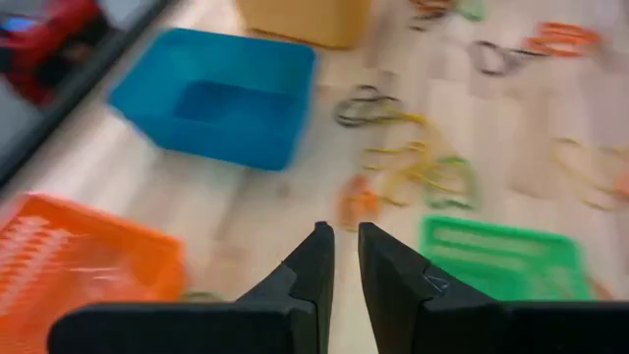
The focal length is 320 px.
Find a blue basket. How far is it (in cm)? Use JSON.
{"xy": [212, 92], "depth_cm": 38.9}
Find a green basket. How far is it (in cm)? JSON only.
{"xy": [521, 264], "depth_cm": 24.7}
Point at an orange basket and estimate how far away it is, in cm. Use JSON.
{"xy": [82, 259], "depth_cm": 28.2}
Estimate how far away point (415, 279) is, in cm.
6.6
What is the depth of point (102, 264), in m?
0.279
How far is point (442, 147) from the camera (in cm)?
34.2
